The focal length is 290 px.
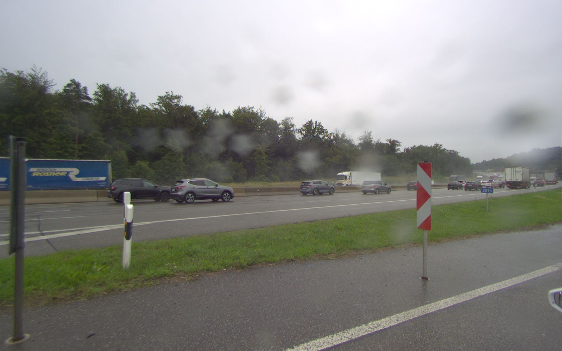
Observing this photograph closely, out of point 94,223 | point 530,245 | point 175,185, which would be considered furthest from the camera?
point 175,185

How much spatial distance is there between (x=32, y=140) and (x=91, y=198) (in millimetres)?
63503

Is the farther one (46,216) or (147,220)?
(46,216)

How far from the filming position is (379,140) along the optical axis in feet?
15.4

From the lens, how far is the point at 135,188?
19.9 metres

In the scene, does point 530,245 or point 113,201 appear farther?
point 113,201

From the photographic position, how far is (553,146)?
688 cm

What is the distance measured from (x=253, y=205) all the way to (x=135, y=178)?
59.2 meters

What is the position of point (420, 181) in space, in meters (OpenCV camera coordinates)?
(2.13, 0.05, 4.47)

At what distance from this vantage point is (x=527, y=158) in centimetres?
698

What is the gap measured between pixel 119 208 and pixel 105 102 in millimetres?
83713

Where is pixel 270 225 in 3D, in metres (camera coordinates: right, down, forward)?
(-0.32, 1.20, 7.60)

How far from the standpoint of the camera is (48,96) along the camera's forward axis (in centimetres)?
6815

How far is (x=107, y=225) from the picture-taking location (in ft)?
25.2

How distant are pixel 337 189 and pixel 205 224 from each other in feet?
110

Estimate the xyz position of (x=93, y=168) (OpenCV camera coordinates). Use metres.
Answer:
(-22.21, -1.08, 33.72)

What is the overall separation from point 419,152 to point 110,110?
301 ft

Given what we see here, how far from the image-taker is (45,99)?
6796 centimetres

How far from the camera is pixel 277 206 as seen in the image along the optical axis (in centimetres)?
1336

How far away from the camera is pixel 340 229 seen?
7.93 m

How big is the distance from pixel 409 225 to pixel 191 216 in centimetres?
722

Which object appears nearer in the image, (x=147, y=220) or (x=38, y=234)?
(x=38, y=234)

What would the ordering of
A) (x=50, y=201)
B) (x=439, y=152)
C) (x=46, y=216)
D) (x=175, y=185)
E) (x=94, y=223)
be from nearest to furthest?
1. (x=439, y=152)
2. (x=94, y=223)
3. (x=46, y=216)
4. (x=175, y=185)
5. (x=50, y=201)
